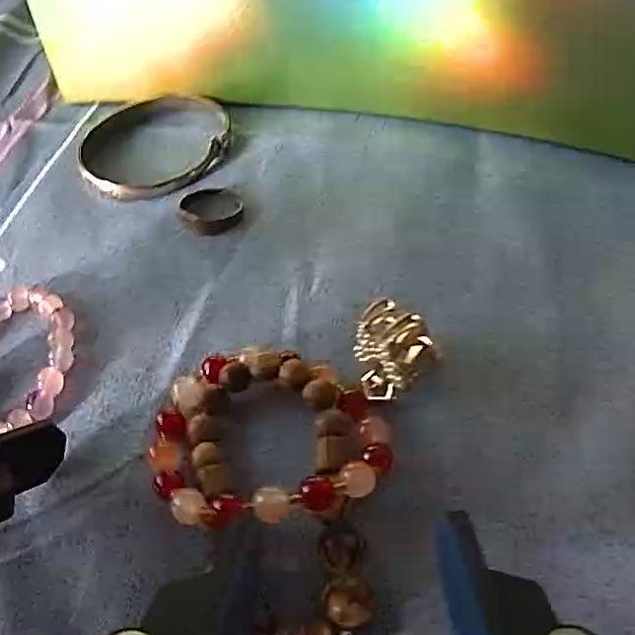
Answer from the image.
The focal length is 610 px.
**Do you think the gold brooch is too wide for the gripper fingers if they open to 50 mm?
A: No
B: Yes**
A

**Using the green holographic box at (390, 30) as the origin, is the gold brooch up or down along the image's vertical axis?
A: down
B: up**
A

